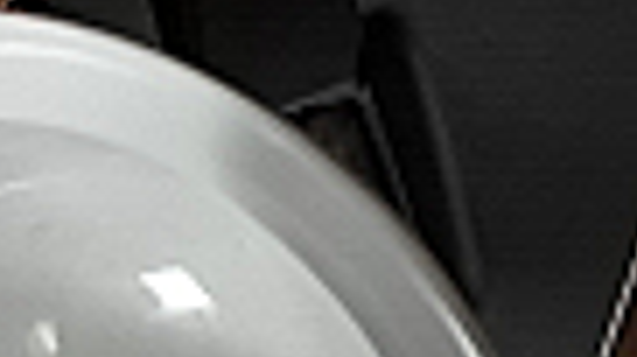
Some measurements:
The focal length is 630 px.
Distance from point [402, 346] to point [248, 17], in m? roughly 0.464 m
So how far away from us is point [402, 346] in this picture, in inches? Roughly 4.5 in from the viewpoint.
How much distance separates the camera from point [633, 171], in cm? Around 36.7 cm.
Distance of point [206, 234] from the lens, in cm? Looks like 14.9 cm.
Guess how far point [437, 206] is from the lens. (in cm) 42.8 cm.
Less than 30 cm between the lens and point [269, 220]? yep
